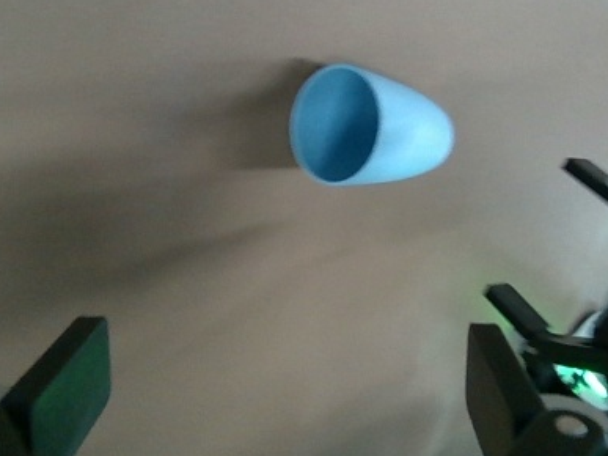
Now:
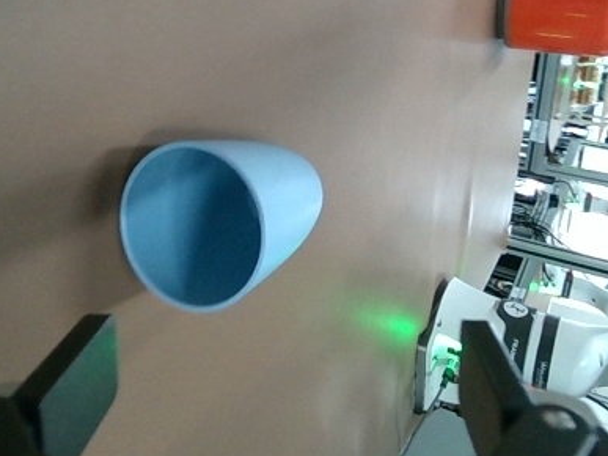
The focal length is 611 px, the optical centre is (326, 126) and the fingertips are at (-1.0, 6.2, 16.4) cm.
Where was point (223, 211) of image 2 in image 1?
[362, 124]
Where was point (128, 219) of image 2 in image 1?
[297, 109]
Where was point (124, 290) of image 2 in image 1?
[280, 158]
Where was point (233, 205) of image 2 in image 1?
[368, 120]
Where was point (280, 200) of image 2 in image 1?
[404, 128]
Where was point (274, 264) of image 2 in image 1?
[386, 171]
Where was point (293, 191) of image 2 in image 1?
[420, 128]
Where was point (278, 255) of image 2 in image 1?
[391, 169]
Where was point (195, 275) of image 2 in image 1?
[332, 166]
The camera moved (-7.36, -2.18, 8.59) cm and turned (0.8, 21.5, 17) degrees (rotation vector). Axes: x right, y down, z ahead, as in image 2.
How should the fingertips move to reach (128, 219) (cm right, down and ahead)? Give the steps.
Same point in image 1: (297, 109)
Lens distortion: small
With the camera's turn undone = (297, 109) rotated by (-0.8, -21.5, -17) degrees = (52, 163)
Parallax in x = 52 - 128 = -76 px
Pixels from centre = 52 - 326 = -274 px
Depth = (focal length * move right - pixels from centre * move ahead) / parallax = (611 * (-7.36) - (-274) * 8.59) / (-76) = (-4496.96 - (-2353.66)) / (-76) = -2143.3 / (-76) = 28.2 cm
Right of the camera = (x - centre x) * depth / focal length = (128 - 326) * 28.2 / 611 = -9.1 cm
Down from the camera = (y - centre y) * depth / focal length = (219 - 126) * 28.2 / 611 = 4.3 cm
From the fingertips = (right, down, depth) - fingertips = (-9.1, 4.3, 28.2) - (-1.0, 6.2, 16.4) = (-8.1, -1.9, 11.8) cm
Between the fingers? no
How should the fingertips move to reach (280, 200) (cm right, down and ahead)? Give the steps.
Same point in image 1: (404, 128)
Lens distortion: small
With the camera's turn undone = (404, 128) rotated by (-0.8, -21.5, -17) degrees = (173, 148)
Parallax in x = 173 - 280 = -107 px
Pixels from centre = 173 - 326 = -153 px
Depth = (focal length * move right - pixels from centre * move ahead) / parallax = (611 * (-7.36) - (-153) * 8.59) / (-107) = (-4496.96 - (-1314.27)) / (-107) = -3182.69 / (-107) = 29.7 cm
Right of the camera = (x - centre x) * depth / focal length = (280 - 326) * 29.7 / 611 = -2.2 cm
Down from the camera = (y - centre y) * depth / focal length = (200 - 126) * 29.7 / 611 = 3.6 cm
From the fingertips = (right, down, depth) - fingertips = (-2.2, 3.6, 29.7) - (-1.0, 6.2, 16.4) = (-1.2, -2.6, 13.3) cm
Between the fingers? no
